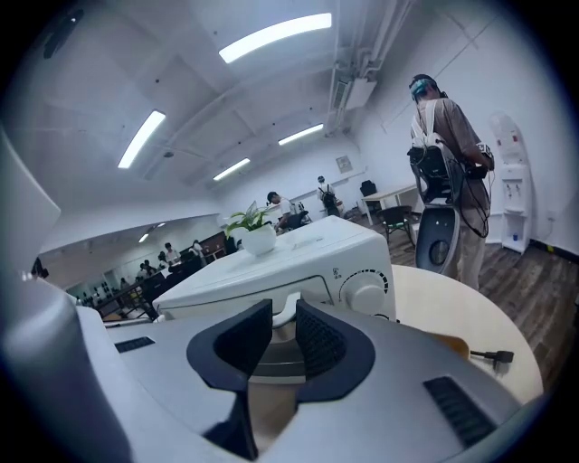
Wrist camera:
How far does the surface at 278,295 sit from the surface at 301,113 (m)? Answer in a sentence.
Going straight from the surface at 301,113 to the surface at 278,295 covers 4.16 m.

How far away from the viewer does the surface at 175,192 sit (m)? Answer in a sentence.
From the viewpoint of this photo, the surface at 175,192 is 3.21 m away.

Give me the range from the camera to the surface at 365,195. (in m) Answer in a sentence.
The surface at 365,195 sits 3.93 m from the camera.

Which is closer to the camera if you compare the surface at 278,295 and the surface at 222,184? Answer in a sentence.
In this photo, of the surface at 278,295 and the surface at 222,184, the one closer to the camera is the surface at 278,295.

